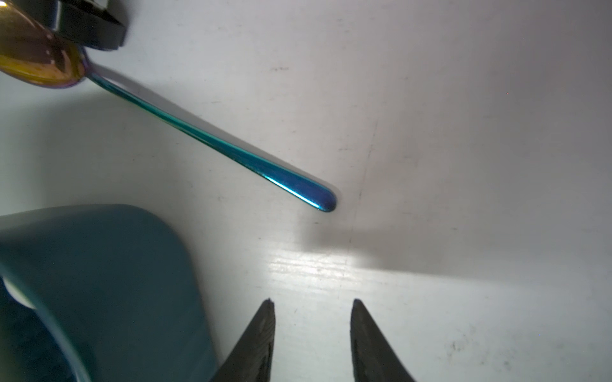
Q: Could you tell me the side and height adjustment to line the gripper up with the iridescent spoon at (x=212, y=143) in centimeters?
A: left 4.8 cm; up 5.9 cm
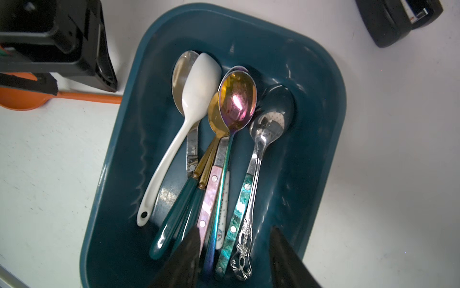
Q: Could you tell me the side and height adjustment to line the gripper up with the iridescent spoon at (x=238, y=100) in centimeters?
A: right 0.7 cm; up 5.2 cm
